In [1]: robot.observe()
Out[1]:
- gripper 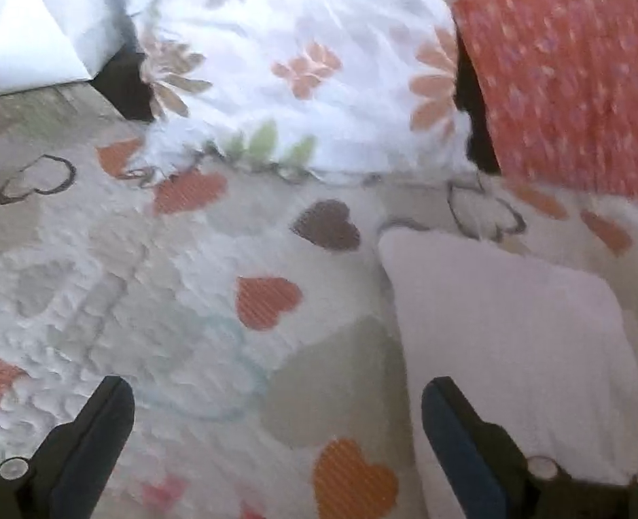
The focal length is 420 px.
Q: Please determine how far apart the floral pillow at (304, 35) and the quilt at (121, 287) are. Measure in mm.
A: 347
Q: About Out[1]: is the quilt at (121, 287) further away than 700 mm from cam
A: no
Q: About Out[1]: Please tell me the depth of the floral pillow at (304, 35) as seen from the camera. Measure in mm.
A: 444
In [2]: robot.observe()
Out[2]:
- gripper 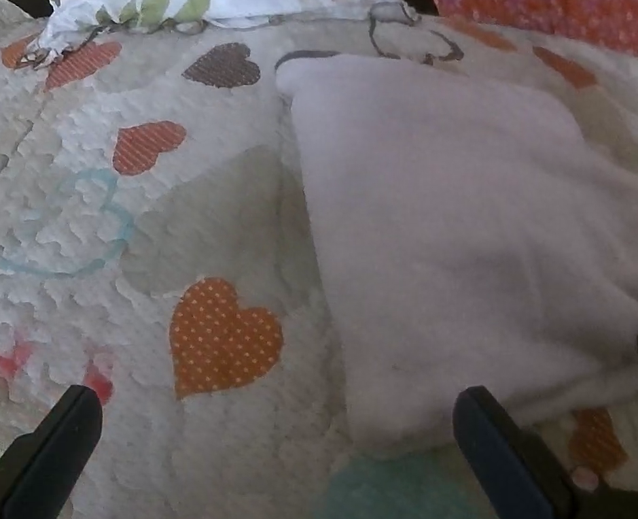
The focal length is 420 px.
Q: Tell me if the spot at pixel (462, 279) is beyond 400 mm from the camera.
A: no
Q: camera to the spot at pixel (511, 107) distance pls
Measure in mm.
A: 258
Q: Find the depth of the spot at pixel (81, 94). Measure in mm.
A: 313
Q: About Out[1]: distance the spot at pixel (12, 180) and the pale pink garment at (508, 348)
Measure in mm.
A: 574
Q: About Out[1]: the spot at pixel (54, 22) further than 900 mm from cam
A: no
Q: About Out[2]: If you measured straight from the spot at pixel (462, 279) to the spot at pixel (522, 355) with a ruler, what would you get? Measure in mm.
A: 39
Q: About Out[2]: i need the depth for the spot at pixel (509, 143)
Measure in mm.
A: 218
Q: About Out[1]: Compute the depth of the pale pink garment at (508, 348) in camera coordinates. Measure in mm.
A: 307
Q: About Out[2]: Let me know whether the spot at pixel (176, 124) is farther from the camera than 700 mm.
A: no
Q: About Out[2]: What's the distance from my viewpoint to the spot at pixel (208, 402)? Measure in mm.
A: 164
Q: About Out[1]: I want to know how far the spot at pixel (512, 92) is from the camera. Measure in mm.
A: 532
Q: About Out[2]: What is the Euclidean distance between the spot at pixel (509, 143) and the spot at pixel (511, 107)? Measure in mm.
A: 62
